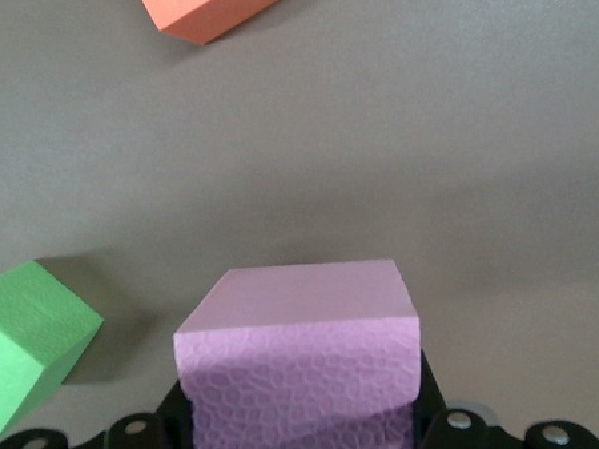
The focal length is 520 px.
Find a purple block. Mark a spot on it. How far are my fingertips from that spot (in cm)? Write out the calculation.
Where the fingertips would meet: pixel (311, 368), depth ~ 16.4 cm
Purple block: pixel (298, 355), depth ~ 12.5 cm
Forward = object depth - fingertip depth = 12.5 - 16.4 = -3.9 cm
Right of the fingertips ~ -0.1 cm
Down from the fingertips ~ -1.7 cm
Distance = sqrt(forward**2 + right**2 + down**2) = sqrt((-3.9)**2 + (-0.1)**2 + (-1.7)**2) = 4.3 cm
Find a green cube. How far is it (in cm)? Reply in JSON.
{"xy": [12, 335], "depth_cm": 26.7}
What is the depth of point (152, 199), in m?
0.31
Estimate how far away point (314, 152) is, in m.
0.29
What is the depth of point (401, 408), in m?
0.13
